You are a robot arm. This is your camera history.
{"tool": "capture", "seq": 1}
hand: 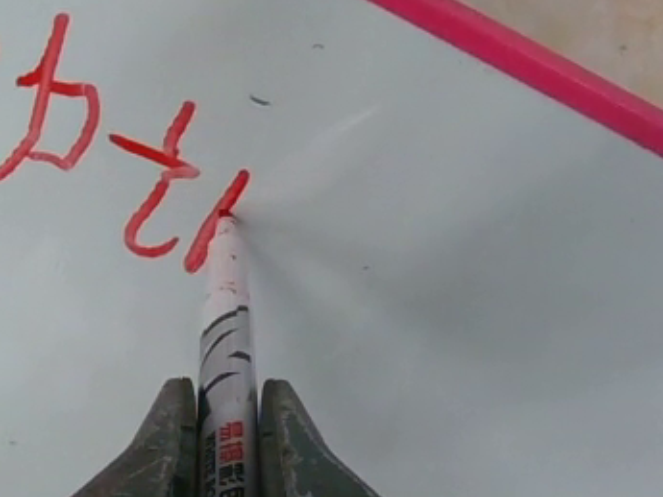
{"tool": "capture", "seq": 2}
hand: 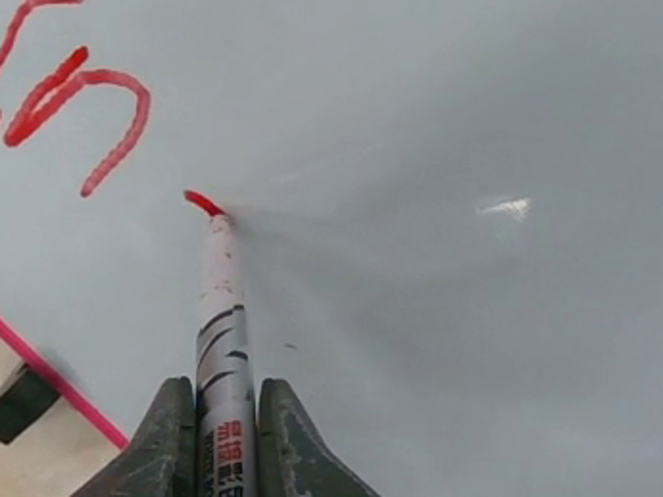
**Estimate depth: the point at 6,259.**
Maybe 0.227 meters.

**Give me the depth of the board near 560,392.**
0.178 meters, roughly.

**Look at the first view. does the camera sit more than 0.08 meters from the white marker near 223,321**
yes

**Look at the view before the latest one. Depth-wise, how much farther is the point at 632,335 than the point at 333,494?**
Around 0.085 meters, I think.

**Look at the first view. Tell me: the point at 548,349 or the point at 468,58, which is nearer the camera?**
The point at 468,58, by the look of it.

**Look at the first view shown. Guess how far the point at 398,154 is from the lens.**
About 0.167 meters.

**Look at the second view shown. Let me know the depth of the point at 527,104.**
Its depth is about 0.146 meters.

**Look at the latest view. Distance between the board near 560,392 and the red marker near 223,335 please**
0.075 meters or so.

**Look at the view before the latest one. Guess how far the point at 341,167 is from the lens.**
Roughly 0.173 meters from the viewpoint.

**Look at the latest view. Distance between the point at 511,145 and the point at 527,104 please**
~0.008 meters

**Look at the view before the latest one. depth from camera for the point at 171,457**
The camera is 0.099 meters from the point at 171,457.

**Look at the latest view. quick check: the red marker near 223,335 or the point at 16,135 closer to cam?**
Pretty sure it's the red marker near 223,335.

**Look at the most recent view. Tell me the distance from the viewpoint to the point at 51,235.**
I'd say 0.215 meters.

